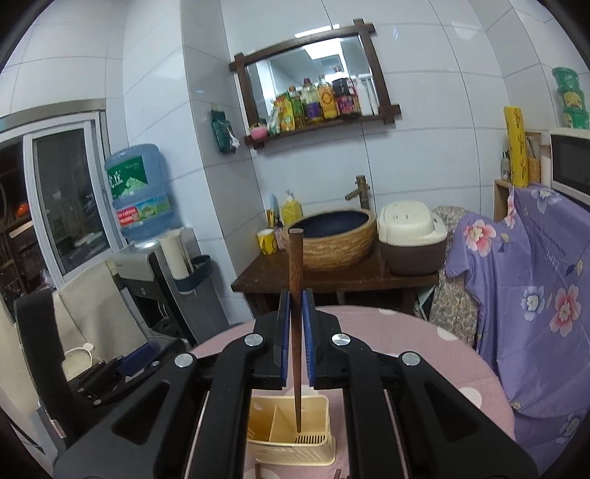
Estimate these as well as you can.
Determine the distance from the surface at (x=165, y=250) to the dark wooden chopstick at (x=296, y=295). Close to 30.0 inches.
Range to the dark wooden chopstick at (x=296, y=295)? 4.8 inches, roughly.
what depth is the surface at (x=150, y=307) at Roughly 34.7 inches from the viewpoint.
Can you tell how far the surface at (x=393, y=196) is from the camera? Its depth is about 40.2 inches.
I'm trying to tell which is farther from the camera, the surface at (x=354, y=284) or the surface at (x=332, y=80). The surface at (x=332, y=80) is deeper.
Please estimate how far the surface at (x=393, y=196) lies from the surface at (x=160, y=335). 51.8 inches
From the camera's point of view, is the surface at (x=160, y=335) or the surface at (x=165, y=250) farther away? My answer is the surface at (x=160, y=335).
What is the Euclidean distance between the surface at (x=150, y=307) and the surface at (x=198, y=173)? 26.2 inches or so.
